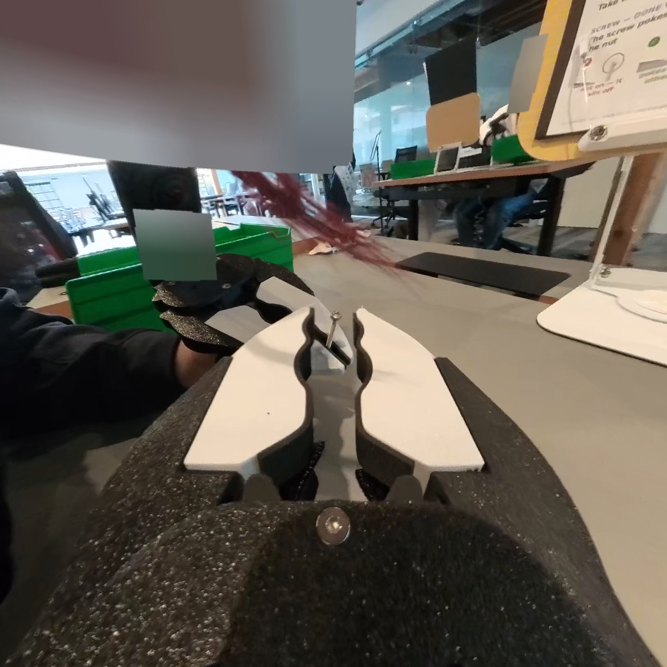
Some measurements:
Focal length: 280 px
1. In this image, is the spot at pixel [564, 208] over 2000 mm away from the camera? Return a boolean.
true
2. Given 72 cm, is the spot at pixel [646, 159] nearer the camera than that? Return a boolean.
false
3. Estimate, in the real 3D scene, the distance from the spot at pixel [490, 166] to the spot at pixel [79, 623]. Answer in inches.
about 83.1 in
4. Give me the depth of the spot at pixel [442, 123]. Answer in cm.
about 168.8 cm
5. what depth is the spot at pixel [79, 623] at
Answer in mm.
about 39 mm
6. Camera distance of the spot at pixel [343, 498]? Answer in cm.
about 16.5 cm
